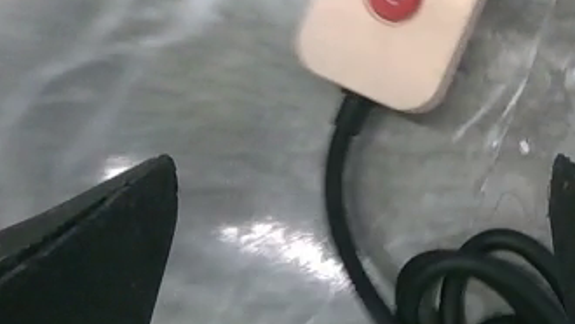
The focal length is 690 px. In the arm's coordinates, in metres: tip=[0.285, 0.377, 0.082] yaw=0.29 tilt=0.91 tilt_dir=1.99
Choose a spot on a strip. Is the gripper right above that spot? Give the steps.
Strip: at (413, 35)
Where the gripper would land: (406, 152)
Offset right in the image: about 0.006 m
Offset up in the image: about 0.036 m
Image right, in the arm's axes = (cos(yaw), sin(yaw)) = (cos(0.29), sin(0.29)) = (0.958, 0.286)
Image up, in the arm's axes = (-sin(yaw), cos(yaw)) = (-0.286, 0.958)
Move = offset right * image right + offset up * image up = 0.006 * (0.958, 0.286) + 0.036 * (-0.286, 0.958) = (-0.005, 0.036) m
Target = tip + move = (0.285, 0.377) + (-0.005, 0.036) = (0.280, 0.413) m
Distance to move = sqrt((-0.005)^2 + 0.036^2) = 0.036 m
Lined up (within 0.02 m)? 0.036 >= 0.02, so no
